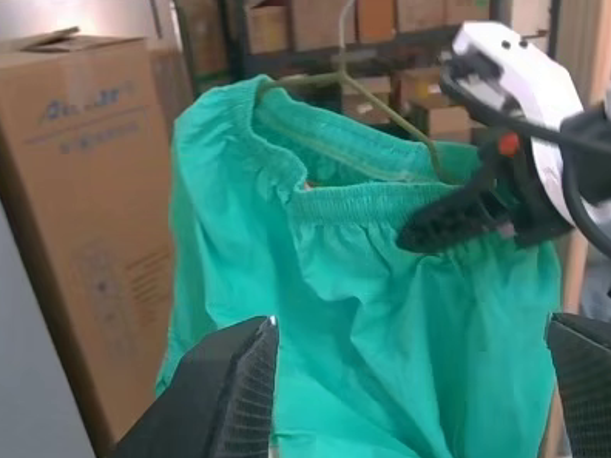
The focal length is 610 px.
Q: Compute the norm of the vector from the surface at (347, 355) to the surface at (196, 397). Reply in plain English.
A: The segment joining the surface at (347, 355) and the surface at (196, 397) has a length of 31.3 centimeters.
Q: What's the depth to the surface at (215, 150)? Reply in plain English.
A: The surface at (215, 150) sits 39.1 centimeters from the camera.
Q: I want to know how far the surface at (347, 355) is from the camera. Reply in plain English.
A: The distance from the camera to the surface at (347, 355) is 38.0 centimeters.
Q: What depth does the camera see the surface at (199, 193) at? Reply in plain English.
A: The range from the camera to the surface at (199, 193) is 38.7 centimeters.
Q: Work out how far the surface at (213, 258) is from the camera's viewpoint. Reply in plain English.
A: The depth of the surface at (213, 258) is 39.3 centimeters.
